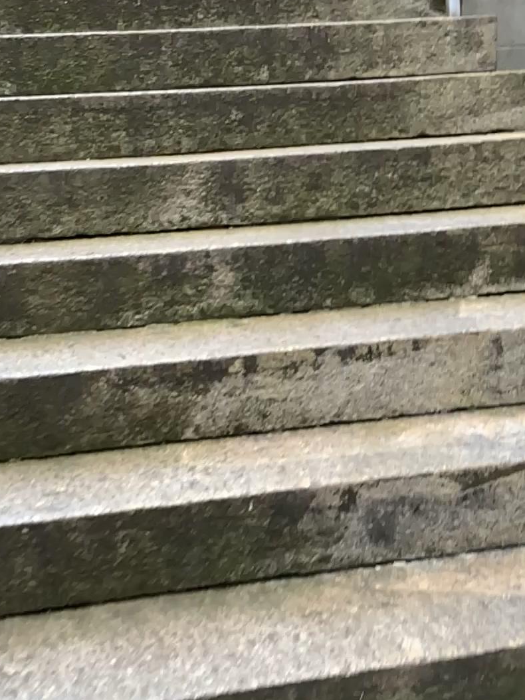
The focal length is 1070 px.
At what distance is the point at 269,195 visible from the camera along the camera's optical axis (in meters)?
2.67

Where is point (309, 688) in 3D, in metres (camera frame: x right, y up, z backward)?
(0.07, -0.48, -1.50)

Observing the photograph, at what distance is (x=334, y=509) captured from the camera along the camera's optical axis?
5.93 feet

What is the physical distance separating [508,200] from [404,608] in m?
1.47

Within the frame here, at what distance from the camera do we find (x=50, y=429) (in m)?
1.97

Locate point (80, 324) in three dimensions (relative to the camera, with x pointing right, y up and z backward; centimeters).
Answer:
(-38, 5, -224)

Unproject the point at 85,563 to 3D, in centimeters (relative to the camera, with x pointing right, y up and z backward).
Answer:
(-29, -35, -172)

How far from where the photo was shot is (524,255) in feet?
8.23

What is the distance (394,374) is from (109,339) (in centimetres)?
57

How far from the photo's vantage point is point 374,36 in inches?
133

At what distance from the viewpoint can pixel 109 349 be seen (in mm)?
2078

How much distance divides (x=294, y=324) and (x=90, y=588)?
28.0 inches

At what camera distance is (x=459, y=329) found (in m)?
2.14

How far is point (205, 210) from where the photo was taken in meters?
2.58

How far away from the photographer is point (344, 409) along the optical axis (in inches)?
82.4

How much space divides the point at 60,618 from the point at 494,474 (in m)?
0.78
